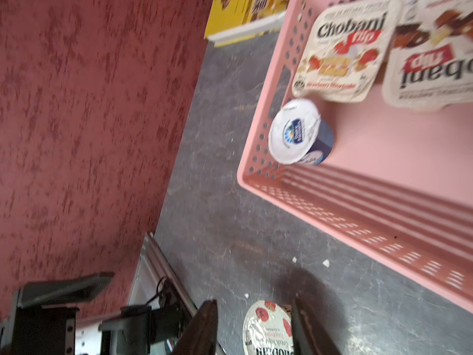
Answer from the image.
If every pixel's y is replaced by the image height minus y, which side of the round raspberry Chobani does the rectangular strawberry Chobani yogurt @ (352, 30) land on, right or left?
right
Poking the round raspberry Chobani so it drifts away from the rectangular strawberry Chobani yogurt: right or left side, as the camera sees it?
right
